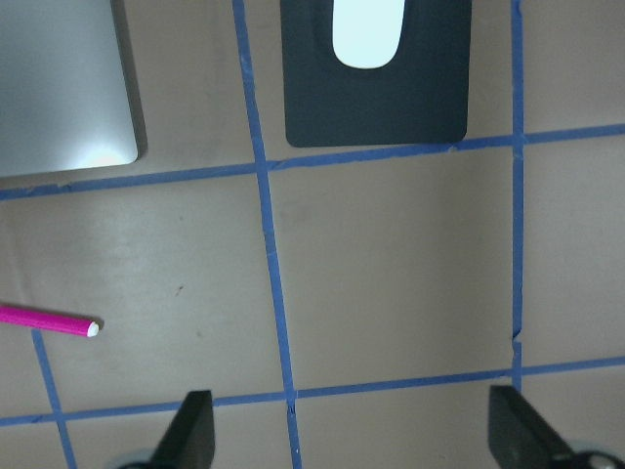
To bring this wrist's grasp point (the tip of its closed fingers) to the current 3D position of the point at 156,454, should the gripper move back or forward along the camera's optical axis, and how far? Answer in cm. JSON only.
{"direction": "back", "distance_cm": 4.9}

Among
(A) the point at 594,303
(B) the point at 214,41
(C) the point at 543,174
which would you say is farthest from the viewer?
(A) the point at 594,303

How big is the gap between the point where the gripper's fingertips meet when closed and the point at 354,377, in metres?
0.325

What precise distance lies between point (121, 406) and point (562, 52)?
1.797ft

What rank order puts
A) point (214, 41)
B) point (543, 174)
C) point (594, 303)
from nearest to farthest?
point (214, 41) → point (543, 174) → point (594, 303)

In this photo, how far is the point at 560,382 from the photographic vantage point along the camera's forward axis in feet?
1.561

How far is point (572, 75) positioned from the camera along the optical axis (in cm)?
40.4

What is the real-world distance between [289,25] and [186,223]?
0.656ft

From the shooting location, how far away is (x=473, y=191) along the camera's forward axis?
1.402 feet

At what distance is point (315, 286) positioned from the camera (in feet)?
1.467

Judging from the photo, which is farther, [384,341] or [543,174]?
[384,341]

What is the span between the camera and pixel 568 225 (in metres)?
0.436

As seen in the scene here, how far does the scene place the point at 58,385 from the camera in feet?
1.536

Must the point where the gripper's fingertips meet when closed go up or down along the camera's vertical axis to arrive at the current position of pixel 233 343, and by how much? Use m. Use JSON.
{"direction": "down", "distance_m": 0.053}

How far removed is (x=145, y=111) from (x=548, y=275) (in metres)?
0.411

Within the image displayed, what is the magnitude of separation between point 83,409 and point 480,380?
418 millimetres

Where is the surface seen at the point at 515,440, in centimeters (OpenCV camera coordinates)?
(5.6, 5.7, 12.6)

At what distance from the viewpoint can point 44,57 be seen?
38.5cm

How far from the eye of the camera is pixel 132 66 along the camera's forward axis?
0.394 metres

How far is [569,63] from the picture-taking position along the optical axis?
1.317ft

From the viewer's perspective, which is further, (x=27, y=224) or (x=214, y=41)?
(x=27, y=224)

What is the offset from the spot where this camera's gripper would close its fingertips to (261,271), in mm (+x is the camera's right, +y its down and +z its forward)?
(-64, -22, 282)

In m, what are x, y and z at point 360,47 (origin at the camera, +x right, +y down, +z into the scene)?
(0.040, -0.161, 0.392)

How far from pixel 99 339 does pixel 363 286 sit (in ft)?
0.889

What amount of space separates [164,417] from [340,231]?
272 millimetres

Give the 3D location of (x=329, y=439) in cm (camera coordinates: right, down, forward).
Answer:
(1.6, 22.0, 48.8)
